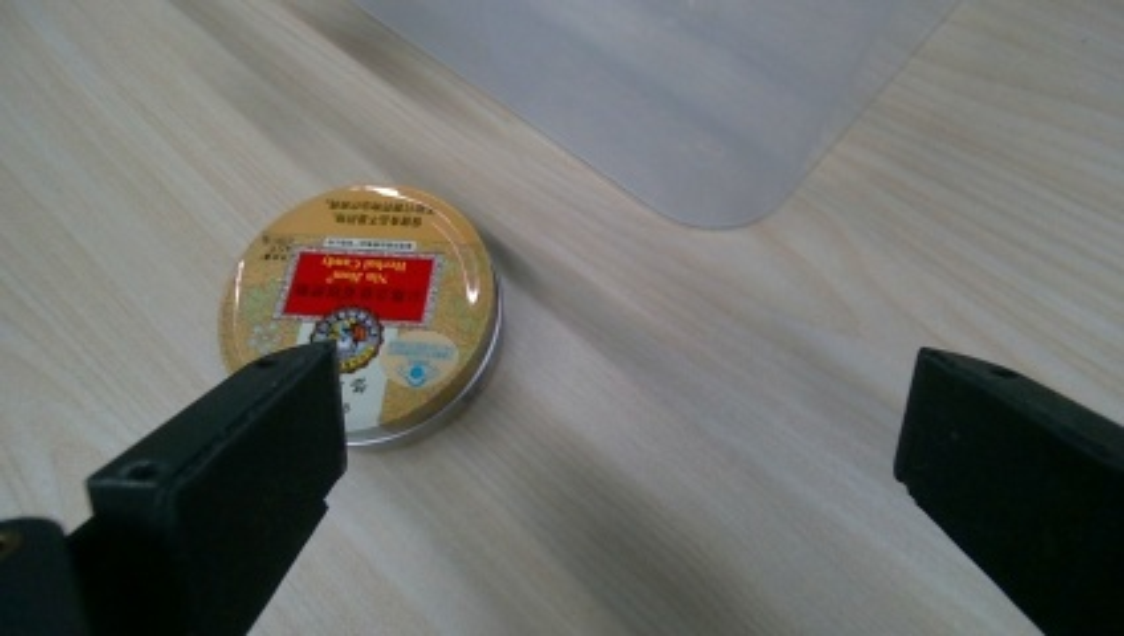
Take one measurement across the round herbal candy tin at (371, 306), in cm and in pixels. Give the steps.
True size ≈ 7.1 cm
Edges: (261, 236), (480, 376)
Apparent size = √((480 − 261)² + (376 − 236)²) = 260 px
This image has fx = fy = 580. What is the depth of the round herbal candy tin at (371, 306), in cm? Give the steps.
Depth = focal length × true size / apparent size = 580 × 7.1 / 260 = 15.8 cm
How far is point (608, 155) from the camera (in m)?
0.190
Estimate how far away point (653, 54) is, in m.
0.207
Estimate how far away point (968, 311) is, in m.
0.165
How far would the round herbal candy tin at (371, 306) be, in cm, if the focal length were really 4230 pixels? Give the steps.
Depth = focal length × true size / apparent size = 4230 × 7.1 / 260 = 115.5 cm
